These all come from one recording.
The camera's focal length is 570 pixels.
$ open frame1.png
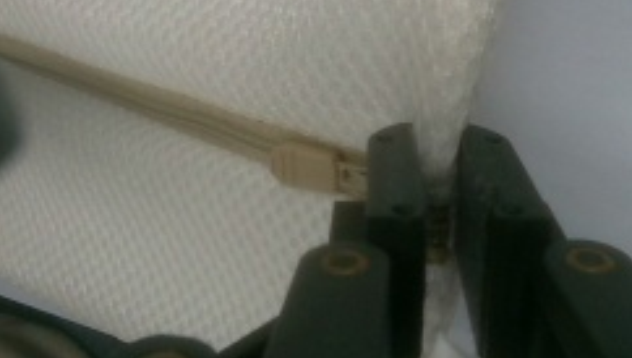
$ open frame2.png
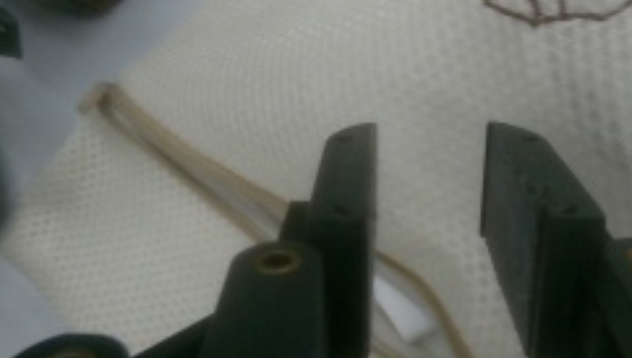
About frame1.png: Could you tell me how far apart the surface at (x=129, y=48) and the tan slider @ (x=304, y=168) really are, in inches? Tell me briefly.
About 2.7 inches, straight-line.

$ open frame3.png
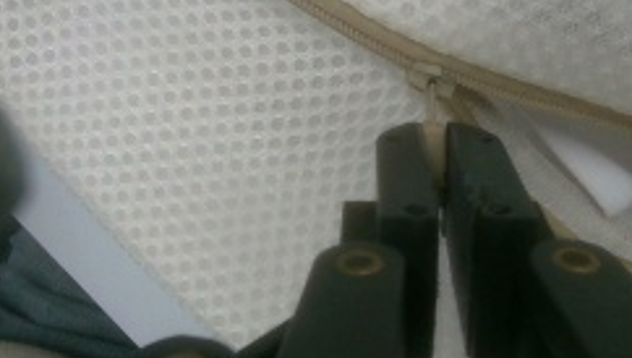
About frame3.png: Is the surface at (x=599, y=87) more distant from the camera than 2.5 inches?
yes

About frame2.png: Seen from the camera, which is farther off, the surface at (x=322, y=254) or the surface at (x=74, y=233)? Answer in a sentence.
The surface at (x=74, y=233) sits farther back.

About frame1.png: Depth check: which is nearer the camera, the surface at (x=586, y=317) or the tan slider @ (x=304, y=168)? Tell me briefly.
Closer: the surface at (x=586, y=317)

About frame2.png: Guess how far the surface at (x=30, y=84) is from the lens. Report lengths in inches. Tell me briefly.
Approximately 10.2 inches.

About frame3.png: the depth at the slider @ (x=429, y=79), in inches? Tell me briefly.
Looks like 4.0 inches.

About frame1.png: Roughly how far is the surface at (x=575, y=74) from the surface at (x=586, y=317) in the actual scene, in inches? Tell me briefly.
About 3.7 inches.

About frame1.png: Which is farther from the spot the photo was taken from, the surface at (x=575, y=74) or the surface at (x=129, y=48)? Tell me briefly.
Looks like the surface at (x=129, y=48).

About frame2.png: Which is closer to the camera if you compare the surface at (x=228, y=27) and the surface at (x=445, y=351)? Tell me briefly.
The surface at (x=445, y=351), I think.

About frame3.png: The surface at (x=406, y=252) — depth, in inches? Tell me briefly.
Somewhere near 3.0 inches.

